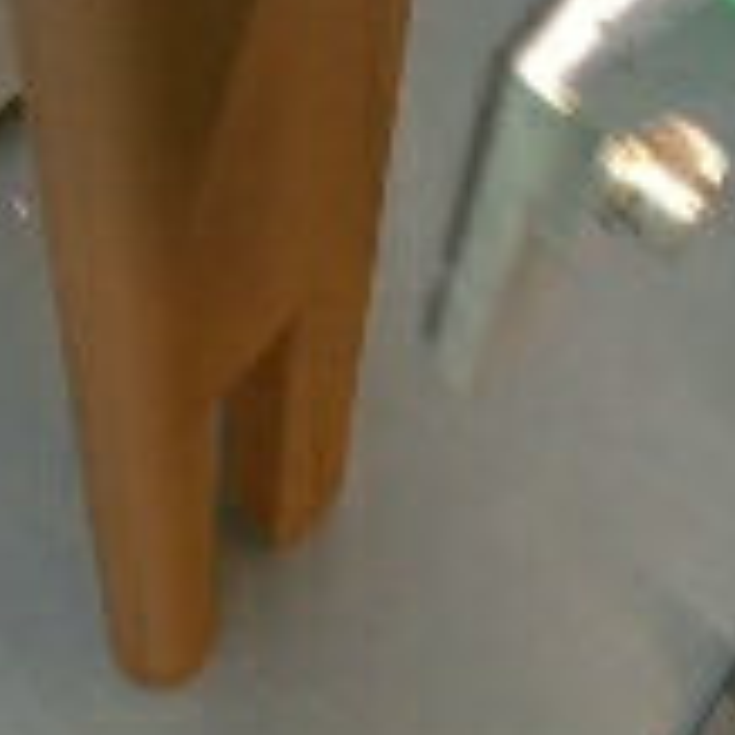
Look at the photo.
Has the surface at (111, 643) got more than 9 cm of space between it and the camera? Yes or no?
yes
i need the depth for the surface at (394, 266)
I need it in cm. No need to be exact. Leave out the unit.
28
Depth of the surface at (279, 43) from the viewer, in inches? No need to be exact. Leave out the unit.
5
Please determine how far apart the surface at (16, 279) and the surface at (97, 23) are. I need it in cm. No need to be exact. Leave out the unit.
17
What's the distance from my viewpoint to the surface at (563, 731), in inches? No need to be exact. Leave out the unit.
9
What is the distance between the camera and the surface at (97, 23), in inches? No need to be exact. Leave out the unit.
4
